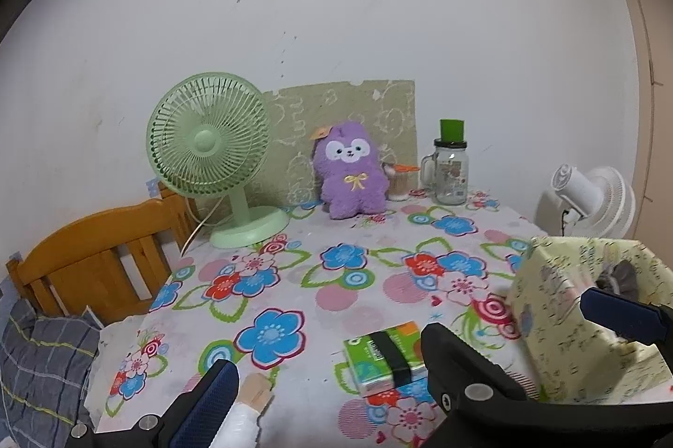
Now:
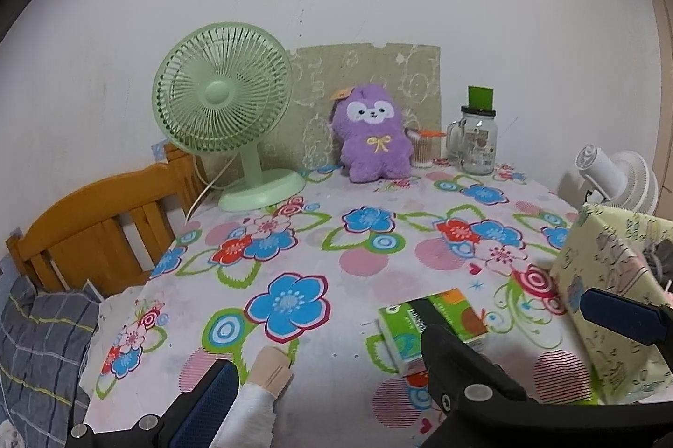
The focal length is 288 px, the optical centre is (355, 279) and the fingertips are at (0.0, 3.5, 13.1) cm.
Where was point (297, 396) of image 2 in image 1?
[277, 413]
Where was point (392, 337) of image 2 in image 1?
[353, 365]
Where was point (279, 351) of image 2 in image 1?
[262, 376]
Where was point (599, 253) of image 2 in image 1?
[543, 284]
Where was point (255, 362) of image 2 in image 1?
[243, 385]
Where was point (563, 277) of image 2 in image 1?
[516, 304]
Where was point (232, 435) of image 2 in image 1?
[224, 443]
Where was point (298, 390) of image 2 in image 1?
[278, 408]
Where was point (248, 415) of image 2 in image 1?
[237, 427]
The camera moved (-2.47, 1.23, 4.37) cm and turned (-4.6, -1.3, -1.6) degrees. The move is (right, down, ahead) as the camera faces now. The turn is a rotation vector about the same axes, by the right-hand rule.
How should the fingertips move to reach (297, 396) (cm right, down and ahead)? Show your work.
Match in image 1: (277, 413)
Lens distortion: too large to triangulate
Estimated depth ≈ 19.4 cm
Right of the camera ≈ -4.2 cm
Down from the camera ≈ 8.5 cm
Offset = (right, down, depth) − fingertips = (-4.2, 8.5, 19.4) − (0.0, 3.5, 13.1) = (-4.2, 5.0, 6.3) cm
Between the fingers? no
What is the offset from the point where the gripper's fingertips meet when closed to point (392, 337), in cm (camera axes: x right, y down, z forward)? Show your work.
Match in image 1: (353, 365)
Lens distortion: small
With the camera's turn undone = (353, 365) rotated by (4.6, 1.3, 1.6) degrees = (357, 340)
Shift in x = 357 − 392 = -35 px
Pixels from centre = 357 − 355 = 2 px
Depth = (focal length × move right − pixels from centre × move ahead) / shift = (288 × (-2.47) − 2 × 4.37) / (-35) = (-711.36 − 8.74) / (-35) = -720.1 / (-35) = 20.6 cm
Right of the camera = (x − centre x) × depth / focal length = (392 − 355) × 20.6 / 288 = 2.6 cm
Down from the camera = (y − centre y) × depth / focal length = (337 − 279) × 20.6 / 288 = 4.1 cm
Offset = (right, down, depth) − fingertips = (2.6, 4.1, 20.6) − (0.0, 3.5, 13.1) = (2.6, 0.6, 7.5) cm
Between the fingers? no
